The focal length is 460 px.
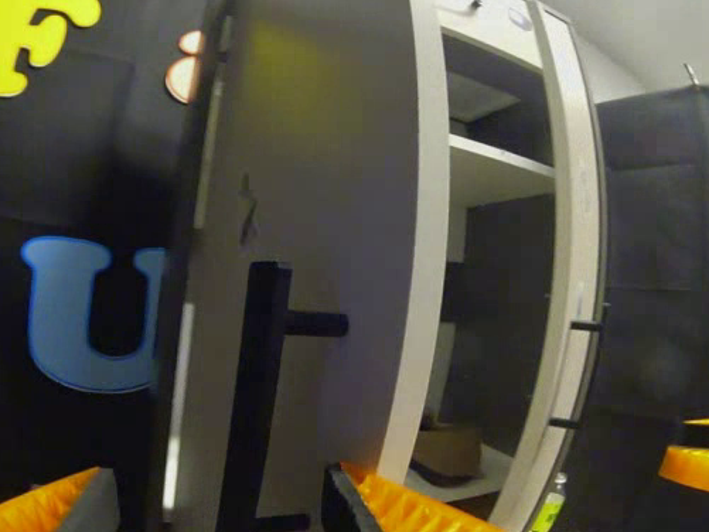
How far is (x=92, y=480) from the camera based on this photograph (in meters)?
0.113

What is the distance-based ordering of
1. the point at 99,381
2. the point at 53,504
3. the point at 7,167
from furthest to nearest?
the point at 99,381 → the point at 7,167 → the point at 53,504

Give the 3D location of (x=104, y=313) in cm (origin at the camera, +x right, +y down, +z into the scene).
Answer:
(-45.8, 10.3, 73.8)

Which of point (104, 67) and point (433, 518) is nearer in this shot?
point (433, 518)

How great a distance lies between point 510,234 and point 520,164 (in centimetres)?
19.7

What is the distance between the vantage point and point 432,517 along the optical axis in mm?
110

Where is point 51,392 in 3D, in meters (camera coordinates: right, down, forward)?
(-0.550, 0.280, 0.675)

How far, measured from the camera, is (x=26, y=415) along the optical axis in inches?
25.20

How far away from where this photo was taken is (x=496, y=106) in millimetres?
717

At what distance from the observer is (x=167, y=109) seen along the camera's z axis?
811 mm

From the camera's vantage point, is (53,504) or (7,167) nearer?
(53,504)

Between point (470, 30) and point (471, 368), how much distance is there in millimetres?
588

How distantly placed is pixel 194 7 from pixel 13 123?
532 mm

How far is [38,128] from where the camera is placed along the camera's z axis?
659mm

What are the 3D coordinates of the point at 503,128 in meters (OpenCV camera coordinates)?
(0.276, -0.266, 0.739)

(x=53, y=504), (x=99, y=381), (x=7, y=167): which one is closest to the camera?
(x=53, y=504)

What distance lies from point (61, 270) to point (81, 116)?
0.348 metres

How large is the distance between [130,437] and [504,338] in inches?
28.58

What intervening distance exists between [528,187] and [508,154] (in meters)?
0.110

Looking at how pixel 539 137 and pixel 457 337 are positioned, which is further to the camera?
pixel 457 337

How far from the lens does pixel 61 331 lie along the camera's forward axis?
0.690 m

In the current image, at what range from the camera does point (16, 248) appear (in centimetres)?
64.0

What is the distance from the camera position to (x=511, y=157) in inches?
21.12
